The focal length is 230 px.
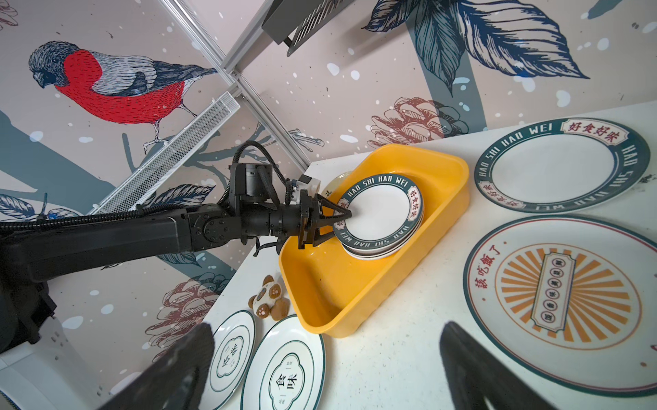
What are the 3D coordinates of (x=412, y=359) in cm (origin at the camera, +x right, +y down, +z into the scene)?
(11.1, 19.3, 30.1)

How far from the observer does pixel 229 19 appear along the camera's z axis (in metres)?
0.623

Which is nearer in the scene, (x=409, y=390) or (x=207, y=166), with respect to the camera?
(x=409, y=390)

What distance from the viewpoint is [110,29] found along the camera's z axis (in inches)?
23.00

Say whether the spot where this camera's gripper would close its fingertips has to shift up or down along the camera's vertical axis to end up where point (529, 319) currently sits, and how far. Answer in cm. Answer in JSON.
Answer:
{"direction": "down", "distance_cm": 7.2}

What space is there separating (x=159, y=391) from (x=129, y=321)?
0.778 meters

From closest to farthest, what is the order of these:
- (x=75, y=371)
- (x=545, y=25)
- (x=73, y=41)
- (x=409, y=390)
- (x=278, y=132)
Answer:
1. (x=409, y=390)
2. (x=75, y=371)
3. (x=545, y=25)
4. (x=73, y=41)
5. (x=278, y=132)

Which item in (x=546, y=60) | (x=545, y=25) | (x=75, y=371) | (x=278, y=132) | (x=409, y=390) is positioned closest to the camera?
(x=409, y=390)

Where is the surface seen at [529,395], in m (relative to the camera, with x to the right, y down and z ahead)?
(0.053, 0.048, 0.061)

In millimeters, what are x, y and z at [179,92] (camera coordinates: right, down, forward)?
(-440, -303, 684)

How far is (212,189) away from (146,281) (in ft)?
0.982

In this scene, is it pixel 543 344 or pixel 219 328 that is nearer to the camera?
pixel 543 344

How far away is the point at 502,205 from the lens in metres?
0.341

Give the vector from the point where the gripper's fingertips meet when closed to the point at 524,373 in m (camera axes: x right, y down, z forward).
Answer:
(0.202, 0.114, 0.140)

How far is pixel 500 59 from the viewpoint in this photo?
396mm

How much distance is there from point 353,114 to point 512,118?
14.19 inches

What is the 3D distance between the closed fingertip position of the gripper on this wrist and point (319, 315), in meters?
0.328

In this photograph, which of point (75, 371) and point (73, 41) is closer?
point (75, 371)

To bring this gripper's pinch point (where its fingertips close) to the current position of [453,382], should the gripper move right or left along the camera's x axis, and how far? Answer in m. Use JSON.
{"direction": "right", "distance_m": 0.048}

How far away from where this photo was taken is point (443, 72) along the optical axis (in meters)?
0.457

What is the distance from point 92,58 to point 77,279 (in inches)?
19.89

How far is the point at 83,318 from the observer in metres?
0.562

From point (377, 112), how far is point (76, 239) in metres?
0.603

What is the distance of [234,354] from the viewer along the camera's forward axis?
0.493 meters

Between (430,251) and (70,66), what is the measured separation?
877 millimetres

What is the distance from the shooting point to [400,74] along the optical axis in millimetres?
505

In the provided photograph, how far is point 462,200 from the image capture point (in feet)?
1.170
